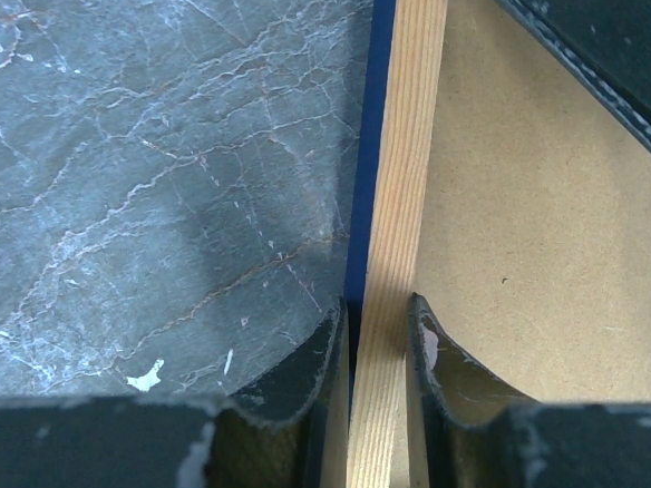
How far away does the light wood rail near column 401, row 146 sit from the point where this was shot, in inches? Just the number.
5.1
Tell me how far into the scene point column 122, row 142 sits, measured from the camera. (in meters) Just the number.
0.133
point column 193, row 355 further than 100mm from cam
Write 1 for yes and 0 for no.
1
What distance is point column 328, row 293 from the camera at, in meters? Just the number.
0.153
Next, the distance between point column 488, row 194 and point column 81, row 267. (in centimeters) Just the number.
12.0
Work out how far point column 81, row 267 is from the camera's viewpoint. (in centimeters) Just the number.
13.6
